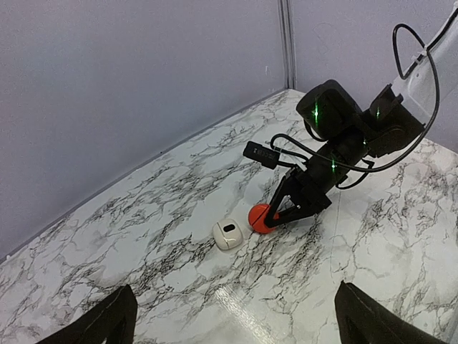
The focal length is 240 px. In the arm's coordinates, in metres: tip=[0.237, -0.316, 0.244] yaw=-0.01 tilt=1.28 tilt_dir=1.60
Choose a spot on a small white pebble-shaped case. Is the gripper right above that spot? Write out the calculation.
Small white pebble-shaped case: at (227, 236)
Going straight down, the gripper lands: below the image
Gap right in the image ≈ -0.040 m
Gap up in the image ≈ 0.187 m
Image right, in the arm's axes = (cos(yaw), sin(yaw)) = (cos(-0.01), sin(-0.01)) = (1.000, -0.010)
Image up, in the arm's axes = (-sin(yaw), cos(yaw)) = (0.010, 1.000)
Move = gap right × image right + gap up × image up = -0.040 × (1.000, -0.010) + 0.187 × (0.010, 1.000) = (-0.038, 0.187) m
Goal = tip + move = (0.237, -0.316) + (-0.038, 0.187) = (0.199, -0.129) m
Distance to move = √((-0.038)² + 0.187²) = 0.191 m
Lined up (within 0.02 m)? 0.191 ≥ 0.02, so no
